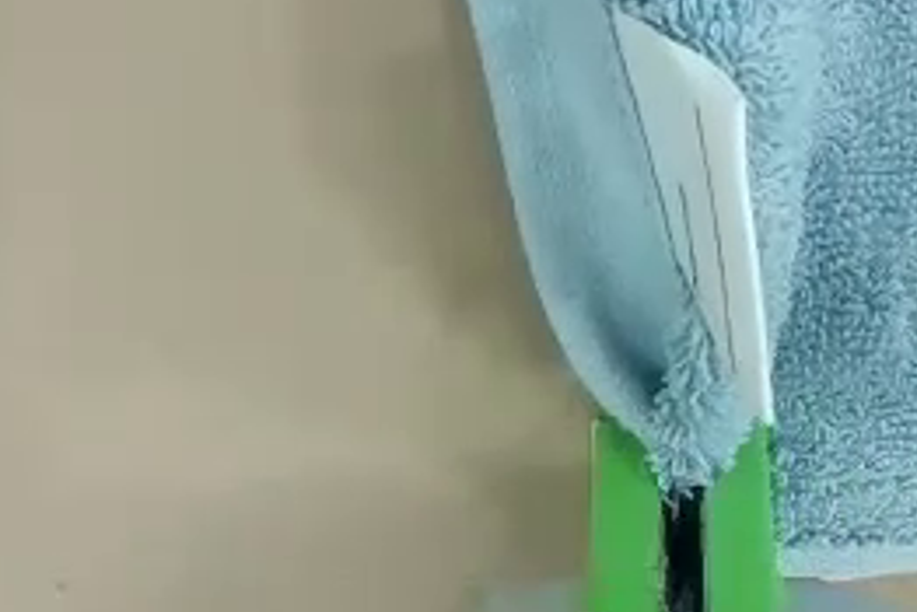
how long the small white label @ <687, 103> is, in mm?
roughly 40 mm

